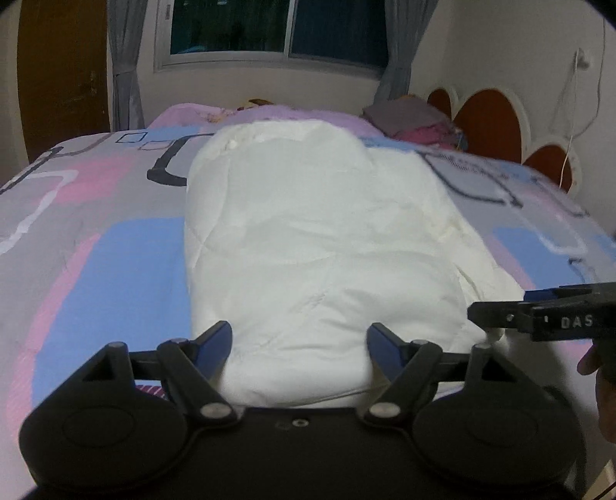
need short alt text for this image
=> Puffy white fabric item on a bed
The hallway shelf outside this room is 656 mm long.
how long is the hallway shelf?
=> 656 mm
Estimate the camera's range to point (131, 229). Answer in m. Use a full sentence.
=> Point (131, 229) appears at a camera distance of 0.263 m.
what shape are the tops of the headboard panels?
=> The tops of the headboard panels are rounded arches.
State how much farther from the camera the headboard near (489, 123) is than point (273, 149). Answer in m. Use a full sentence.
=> The depth of the headboard near (489, 123) exceeds that of point (273, 149) by 1.078 m.
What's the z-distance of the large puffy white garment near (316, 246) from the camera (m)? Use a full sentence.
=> The depth of the large puffy white garment near (316, 246) is 0.180 m.
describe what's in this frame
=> A puffy white fabric item lies on a bed with a multicoloured patterned sheet, with a black gripper in the foreground and a curtained window behind.
